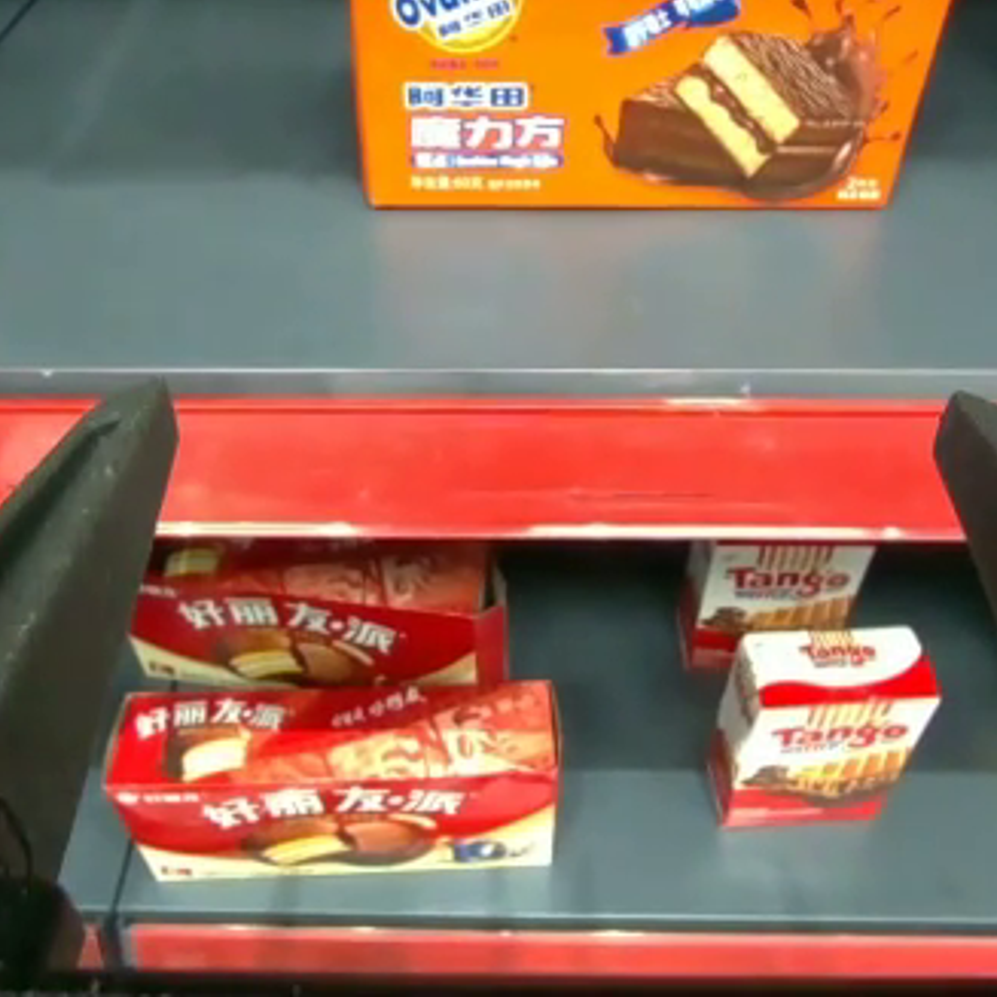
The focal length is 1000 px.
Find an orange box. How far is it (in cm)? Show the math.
Location: (629, 56)
Edge pixels: (355, 53), (931, 53)
Size in pixels = 931 − 355 = 576 px
Real size ≈ 17.4 cm
Depth = focal length × real size ÷ size in pixels = 1000 × 17.4 ÷ 576 = 30.2 cm
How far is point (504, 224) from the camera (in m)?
0.339
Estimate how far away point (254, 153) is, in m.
0.381
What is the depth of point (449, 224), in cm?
34.0
